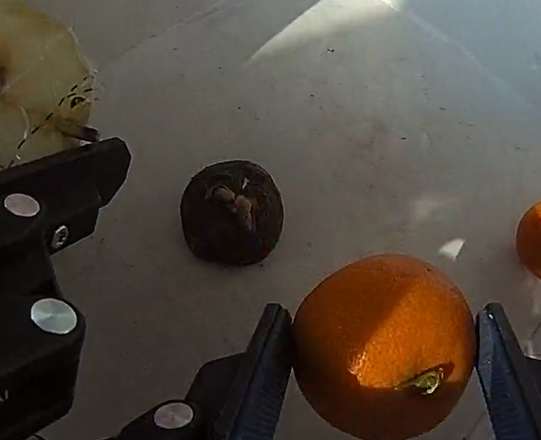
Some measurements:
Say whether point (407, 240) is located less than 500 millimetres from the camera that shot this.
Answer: Yes
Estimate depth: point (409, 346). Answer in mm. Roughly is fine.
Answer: 100 millimetres from the camera.
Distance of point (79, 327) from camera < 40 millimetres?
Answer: No
